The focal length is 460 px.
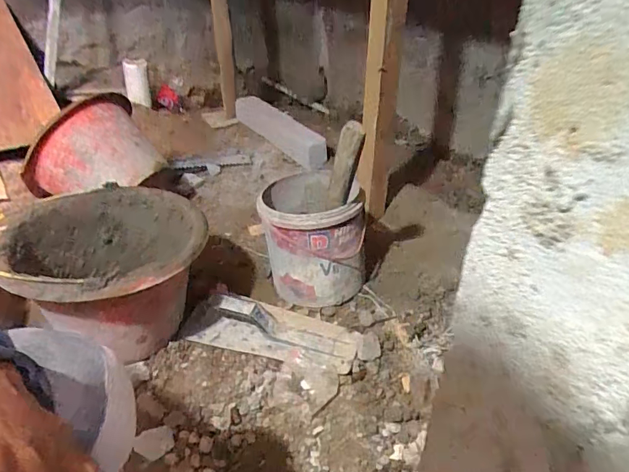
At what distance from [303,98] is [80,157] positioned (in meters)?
1.567

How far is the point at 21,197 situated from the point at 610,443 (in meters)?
1.427

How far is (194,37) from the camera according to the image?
2.489 metres

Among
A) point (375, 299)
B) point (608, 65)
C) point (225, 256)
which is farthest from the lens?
point (225, 256)

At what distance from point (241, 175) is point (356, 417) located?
85.6cm

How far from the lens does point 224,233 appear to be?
1083mm

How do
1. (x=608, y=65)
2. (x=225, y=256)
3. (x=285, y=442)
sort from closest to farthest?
(x=608, y=65) < (x=285, y=442) < (x=225, y=256)

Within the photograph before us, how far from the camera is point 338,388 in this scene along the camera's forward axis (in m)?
0.689

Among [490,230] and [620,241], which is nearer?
[620,241]

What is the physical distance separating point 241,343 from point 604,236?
696mm

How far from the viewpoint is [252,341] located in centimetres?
76.5

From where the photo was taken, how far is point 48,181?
102.9 cm

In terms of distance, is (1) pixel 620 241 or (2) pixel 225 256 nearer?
(1) pixel 620 241

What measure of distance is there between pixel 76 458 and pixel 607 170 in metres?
0.264

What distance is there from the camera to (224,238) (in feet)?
3.463

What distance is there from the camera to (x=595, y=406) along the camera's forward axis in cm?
13.9

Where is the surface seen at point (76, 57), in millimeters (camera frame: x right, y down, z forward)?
(-1245, -934, 2436)

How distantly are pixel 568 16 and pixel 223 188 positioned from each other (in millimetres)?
1230

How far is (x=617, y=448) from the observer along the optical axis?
0.448 ft

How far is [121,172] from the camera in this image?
1.004m

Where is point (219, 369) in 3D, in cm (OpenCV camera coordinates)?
(-14.9, 20.9, 73.0)

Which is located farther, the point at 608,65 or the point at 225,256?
the point at 225,256

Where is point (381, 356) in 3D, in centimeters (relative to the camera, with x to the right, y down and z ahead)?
(10.6, 19.1, 73.9)
